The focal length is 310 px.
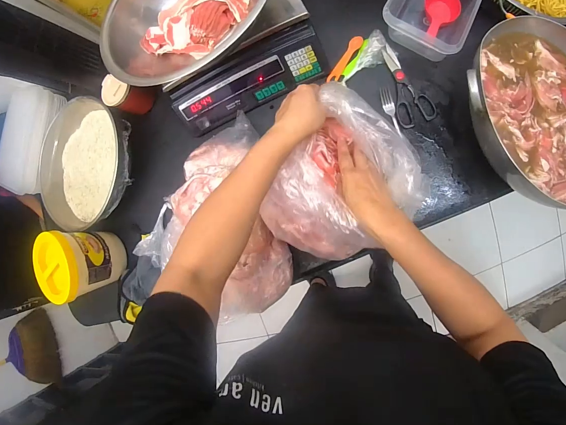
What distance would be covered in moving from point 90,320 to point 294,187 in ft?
2.633

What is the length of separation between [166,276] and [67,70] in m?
0.533

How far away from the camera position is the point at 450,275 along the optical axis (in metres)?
0.327

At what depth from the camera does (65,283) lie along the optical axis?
0.524m

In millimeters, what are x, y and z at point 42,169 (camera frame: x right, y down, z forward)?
(-698, -111, 681)

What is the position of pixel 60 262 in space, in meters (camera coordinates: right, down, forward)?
(-0.476, 0.111, 0.525)

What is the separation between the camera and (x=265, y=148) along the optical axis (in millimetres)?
368

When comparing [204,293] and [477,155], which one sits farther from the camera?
[477,155]

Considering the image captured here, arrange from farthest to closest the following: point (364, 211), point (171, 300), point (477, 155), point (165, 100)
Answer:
point (165, 100) → point (477, 155) → point (364, 211) → point (171, 300)

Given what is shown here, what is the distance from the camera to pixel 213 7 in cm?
48.8

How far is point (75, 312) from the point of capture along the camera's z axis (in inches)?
31.15

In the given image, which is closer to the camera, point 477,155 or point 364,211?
point 364,211

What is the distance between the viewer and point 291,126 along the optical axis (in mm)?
379

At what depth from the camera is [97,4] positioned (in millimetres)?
465

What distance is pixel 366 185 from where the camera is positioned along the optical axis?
15.85 inches

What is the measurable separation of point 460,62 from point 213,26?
52.7 cm

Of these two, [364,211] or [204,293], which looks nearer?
[204,293]

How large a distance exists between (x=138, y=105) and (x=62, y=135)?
0.299 m

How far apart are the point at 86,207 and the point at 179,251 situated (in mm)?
598

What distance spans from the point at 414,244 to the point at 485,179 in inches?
13.68

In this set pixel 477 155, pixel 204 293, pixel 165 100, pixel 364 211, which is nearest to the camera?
pixel 204 293

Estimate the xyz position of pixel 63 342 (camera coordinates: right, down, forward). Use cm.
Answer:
(-130.6, 77.4, 135.3)

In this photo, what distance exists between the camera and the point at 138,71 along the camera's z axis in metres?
0.590
